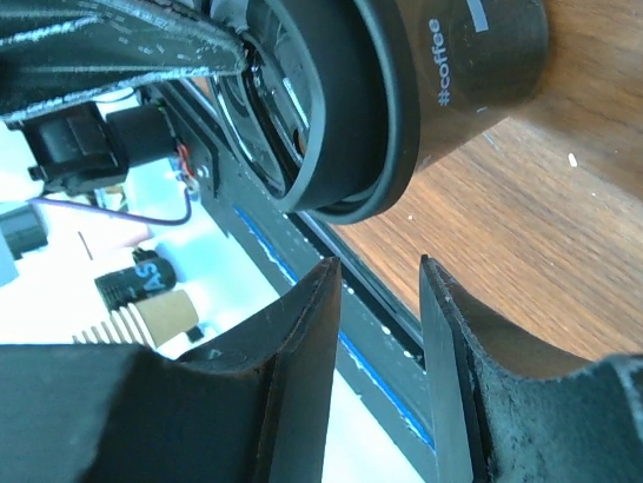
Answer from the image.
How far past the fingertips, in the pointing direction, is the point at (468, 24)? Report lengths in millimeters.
38 millimetres
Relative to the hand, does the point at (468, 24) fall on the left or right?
right
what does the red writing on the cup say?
the writing is actually white or pale, not red, and it says #coffee.
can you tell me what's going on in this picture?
a close-up wrist view shows dark gripper fingers near a dark travel-style cup with a black rim, over a brown wood-grain surface. to the left there's a dark frame edge with a blue line, and past it a bright white area with some blurry black and beige items and a bit of wiring.
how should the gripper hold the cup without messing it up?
grip it gently around the sides and keep it steady, since squeezing too hard could dent it or pop the lid.
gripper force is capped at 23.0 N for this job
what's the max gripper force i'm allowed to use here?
the gripper force is capped at 23.0 N.
